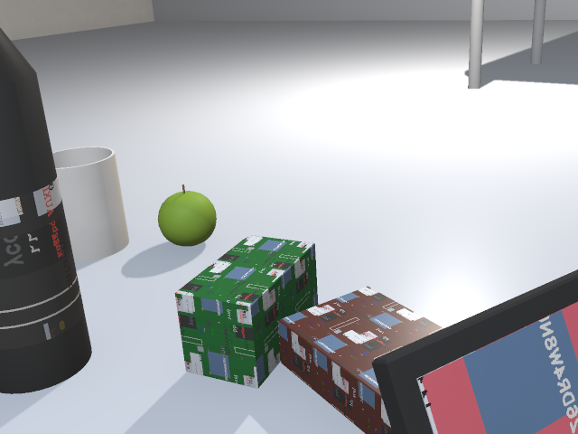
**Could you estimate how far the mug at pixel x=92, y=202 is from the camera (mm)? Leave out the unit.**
710

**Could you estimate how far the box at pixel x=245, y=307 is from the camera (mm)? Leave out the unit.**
464

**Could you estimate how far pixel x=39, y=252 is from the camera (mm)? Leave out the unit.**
475

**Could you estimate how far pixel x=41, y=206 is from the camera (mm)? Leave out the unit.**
470

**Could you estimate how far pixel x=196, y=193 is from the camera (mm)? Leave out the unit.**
738

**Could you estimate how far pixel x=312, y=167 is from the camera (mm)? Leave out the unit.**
1010

